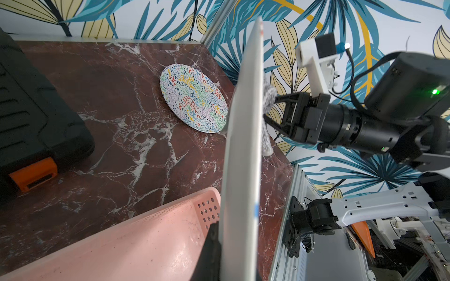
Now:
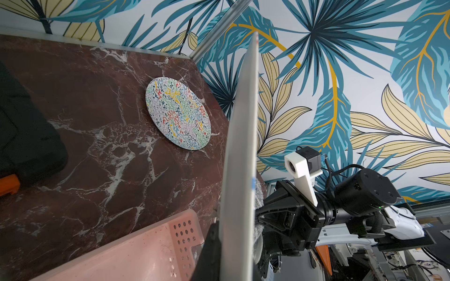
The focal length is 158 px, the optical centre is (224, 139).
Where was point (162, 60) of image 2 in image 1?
[173, 48]
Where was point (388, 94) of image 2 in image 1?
[442, 38]
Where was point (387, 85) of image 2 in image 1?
[441, 27]
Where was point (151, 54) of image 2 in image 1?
[162, 44]
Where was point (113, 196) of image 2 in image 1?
[140, 179]
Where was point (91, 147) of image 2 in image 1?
[116, 135]
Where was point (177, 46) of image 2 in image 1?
[187, 33]
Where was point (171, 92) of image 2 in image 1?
[184, 78]
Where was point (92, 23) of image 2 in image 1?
[103, 19]
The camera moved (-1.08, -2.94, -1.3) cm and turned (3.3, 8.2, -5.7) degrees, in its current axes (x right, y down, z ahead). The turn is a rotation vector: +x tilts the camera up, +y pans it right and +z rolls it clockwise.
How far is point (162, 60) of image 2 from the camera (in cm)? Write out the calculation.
In image 1: (173, 48)
Lens distortion: small, but non-square pixels can throw off triangulation
Depth by eye ≈ 57.5 cm
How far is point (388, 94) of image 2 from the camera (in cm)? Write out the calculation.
In image 1: (442, 38)
Lens distortion: small, but non-square pixels can throw off triangulation
Depth by eye ≈ 54.9 cm
